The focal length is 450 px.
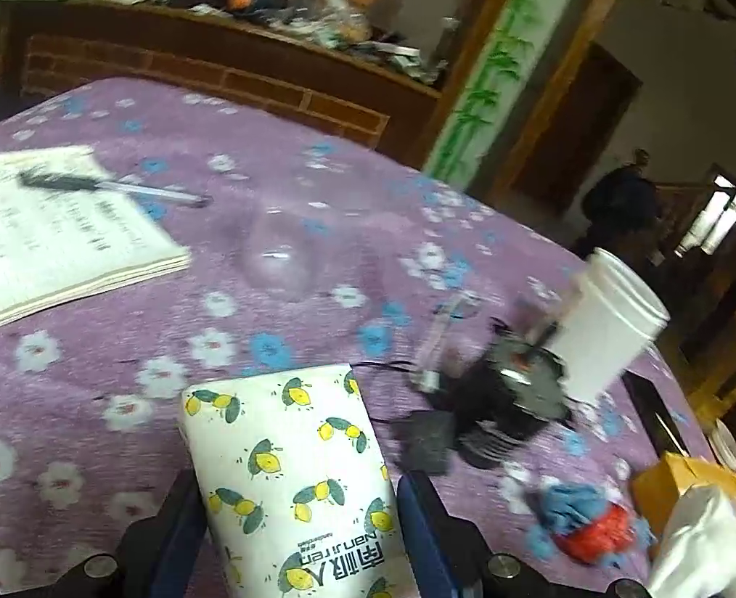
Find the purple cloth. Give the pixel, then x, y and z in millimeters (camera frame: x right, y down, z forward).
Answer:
(34,440), at (-132, 53, 135)

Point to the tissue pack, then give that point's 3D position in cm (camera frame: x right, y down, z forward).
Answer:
[299,506], at (-1.6, 4.9, 9.8)

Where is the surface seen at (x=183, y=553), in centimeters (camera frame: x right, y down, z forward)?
(-3.9, 5.4, 7.9)

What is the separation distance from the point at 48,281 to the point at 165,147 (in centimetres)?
22.6

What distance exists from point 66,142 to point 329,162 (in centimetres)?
28.1

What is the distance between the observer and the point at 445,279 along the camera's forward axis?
401 millimetres

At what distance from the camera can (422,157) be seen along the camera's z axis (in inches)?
46.86

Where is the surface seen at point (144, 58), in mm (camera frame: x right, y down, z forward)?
(-510, -616, 886)

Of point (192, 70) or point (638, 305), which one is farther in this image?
point (192, 70)

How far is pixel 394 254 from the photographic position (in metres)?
0.391

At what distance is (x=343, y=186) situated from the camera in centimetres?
45.6

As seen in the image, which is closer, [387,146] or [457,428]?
[457,428]

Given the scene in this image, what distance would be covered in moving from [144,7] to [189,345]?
104.7 centimetres

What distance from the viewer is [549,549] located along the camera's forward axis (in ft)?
0.693

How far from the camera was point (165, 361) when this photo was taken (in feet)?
0.650

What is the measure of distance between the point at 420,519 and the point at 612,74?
5558mm

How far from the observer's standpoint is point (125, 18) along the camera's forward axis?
2.689 ft

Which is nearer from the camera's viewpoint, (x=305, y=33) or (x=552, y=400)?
(x=552, y=400)

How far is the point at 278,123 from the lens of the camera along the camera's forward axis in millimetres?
536
